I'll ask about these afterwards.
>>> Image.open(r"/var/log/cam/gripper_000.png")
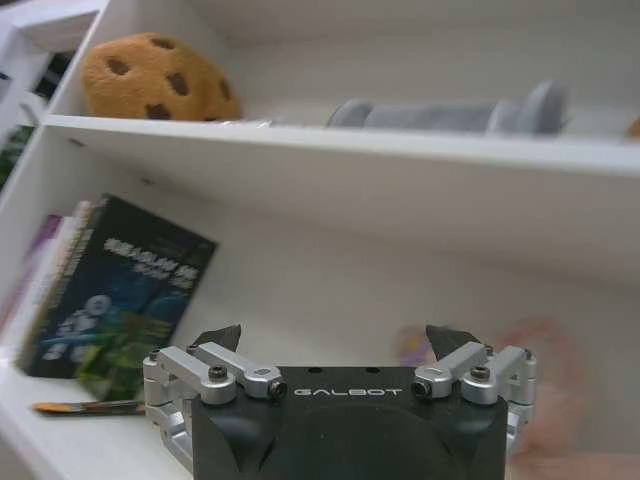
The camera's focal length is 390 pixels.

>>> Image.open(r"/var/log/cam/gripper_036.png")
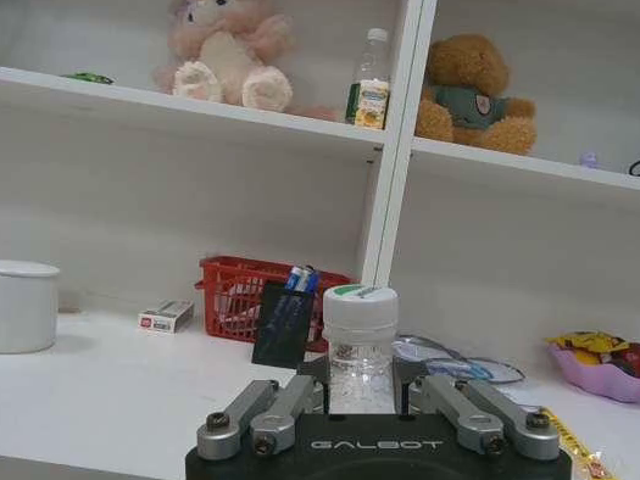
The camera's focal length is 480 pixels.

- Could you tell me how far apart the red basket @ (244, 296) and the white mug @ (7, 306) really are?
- Around 12.2 in.
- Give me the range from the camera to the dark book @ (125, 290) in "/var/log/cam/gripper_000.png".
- Around 22.6 in.
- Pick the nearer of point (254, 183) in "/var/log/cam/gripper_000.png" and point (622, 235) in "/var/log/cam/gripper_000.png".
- Point (622, 235) in "/var/log/cam/gripper_000.png".
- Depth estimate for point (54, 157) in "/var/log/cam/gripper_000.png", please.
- Around 24.4 in.
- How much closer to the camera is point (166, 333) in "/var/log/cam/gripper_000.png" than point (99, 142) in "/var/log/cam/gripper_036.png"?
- 11.2 in.
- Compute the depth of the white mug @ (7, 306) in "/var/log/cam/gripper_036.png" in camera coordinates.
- Around 21.5 in.
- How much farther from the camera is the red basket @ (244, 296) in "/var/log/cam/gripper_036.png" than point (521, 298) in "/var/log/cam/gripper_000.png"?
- 13.4 in.
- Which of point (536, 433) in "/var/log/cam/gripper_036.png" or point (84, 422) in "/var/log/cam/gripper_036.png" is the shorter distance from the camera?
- Point (536, 433) in "/var/log/cam/gripper_036.png".
